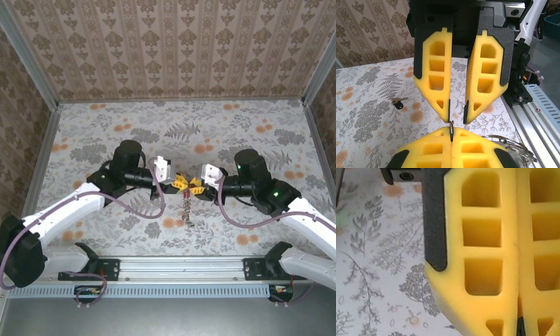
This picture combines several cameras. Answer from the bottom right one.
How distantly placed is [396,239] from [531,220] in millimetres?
373

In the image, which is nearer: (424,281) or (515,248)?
(515,248)

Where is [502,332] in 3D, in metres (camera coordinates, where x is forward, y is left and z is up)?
(0.091, -0.015, -0.022)

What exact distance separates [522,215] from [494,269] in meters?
0.017

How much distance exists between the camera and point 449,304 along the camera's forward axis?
9.2 centimetres

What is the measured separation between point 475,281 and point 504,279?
1.2 centimetres

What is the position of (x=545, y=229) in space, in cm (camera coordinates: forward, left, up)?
(9.7, -2.8, 0.7)

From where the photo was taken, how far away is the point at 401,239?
0.455m

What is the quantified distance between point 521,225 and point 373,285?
0.333 m

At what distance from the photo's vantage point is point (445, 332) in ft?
1.200

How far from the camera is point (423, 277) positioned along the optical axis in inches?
16.34

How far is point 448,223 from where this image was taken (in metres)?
0.094

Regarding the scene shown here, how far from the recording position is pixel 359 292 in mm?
398

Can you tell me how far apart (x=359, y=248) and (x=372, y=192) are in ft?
0.354

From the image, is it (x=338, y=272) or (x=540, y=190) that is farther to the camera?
(x=338, y=272)

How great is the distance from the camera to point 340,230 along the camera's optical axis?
464mm

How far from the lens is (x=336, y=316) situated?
0.378 meters

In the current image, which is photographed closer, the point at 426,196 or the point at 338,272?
the point at 426,196

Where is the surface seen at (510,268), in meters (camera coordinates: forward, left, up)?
(0.091, -0.017, -0.004)

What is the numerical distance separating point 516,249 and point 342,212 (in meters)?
0.427

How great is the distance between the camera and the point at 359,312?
0.382m
